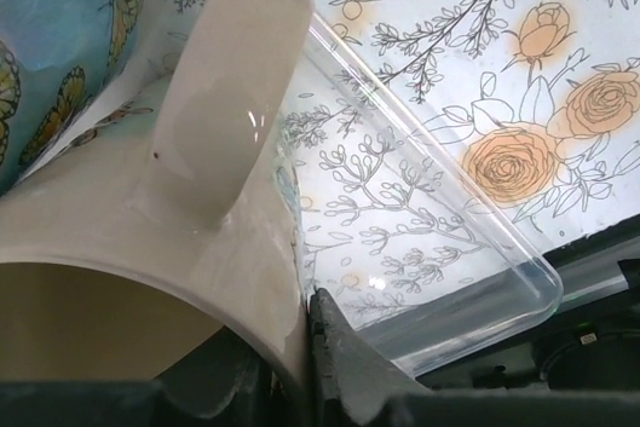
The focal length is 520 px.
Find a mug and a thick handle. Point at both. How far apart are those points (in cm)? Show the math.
Mug: at (133, 252), depth ~ 9.0 cm
Thick handle: at (243, 48), depth ~ 9.2 cm
Offset across the image ~ 4.1 cm
Depth offset = 9.2 - 9.0 = 0.2 cm
Straight-line distance = sqrt(offset across the image**2 + depth offset**2) = sqrt(4.1**2 + 0.2**2) = 4.1 cm
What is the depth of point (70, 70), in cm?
13.7
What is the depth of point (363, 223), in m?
0.25
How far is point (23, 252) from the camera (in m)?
0.09
